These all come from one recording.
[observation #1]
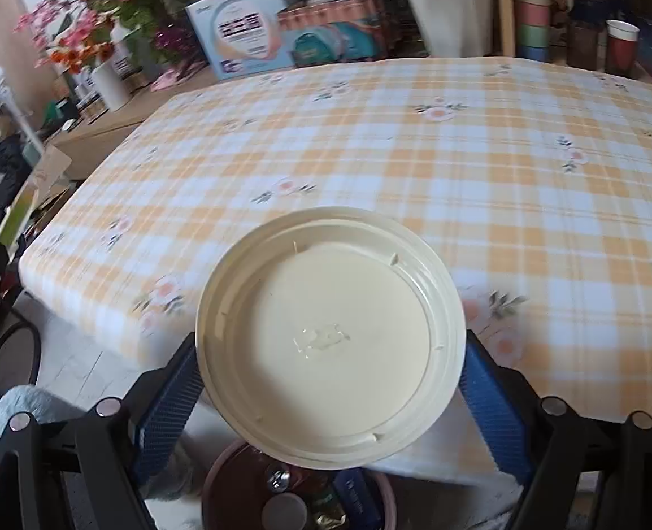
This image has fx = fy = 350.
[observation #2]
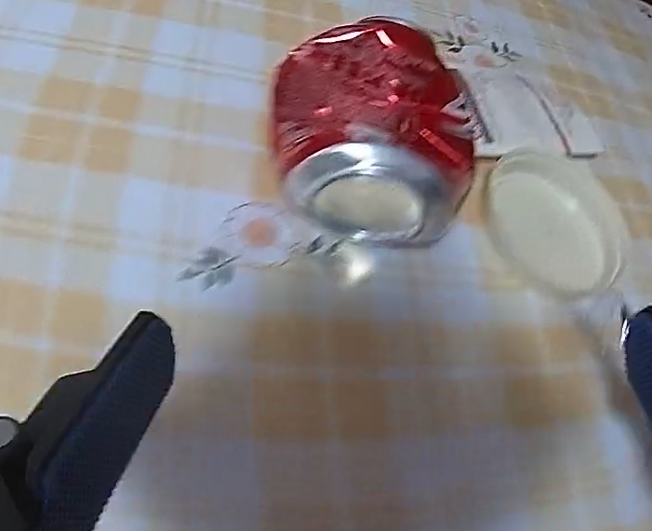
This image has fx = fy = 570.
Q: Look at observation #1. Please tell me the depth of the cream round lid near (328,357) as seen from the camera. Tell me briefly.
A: Its depth is about 12.0 cm.
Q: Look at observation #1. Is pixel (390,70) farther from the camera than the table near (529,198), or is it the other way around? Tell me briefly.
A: Pixel (390,70) is the more distant one.
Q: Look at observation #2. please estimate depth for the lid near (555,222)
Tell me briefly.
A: 29.9 cm or so.
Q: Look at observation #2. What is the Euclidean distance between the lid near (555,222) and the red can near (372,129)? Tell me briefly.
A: Just about 14.0 cm.
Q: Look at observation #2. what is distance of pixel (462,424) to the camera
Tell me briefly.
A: I'd estimate 22.4 cm.
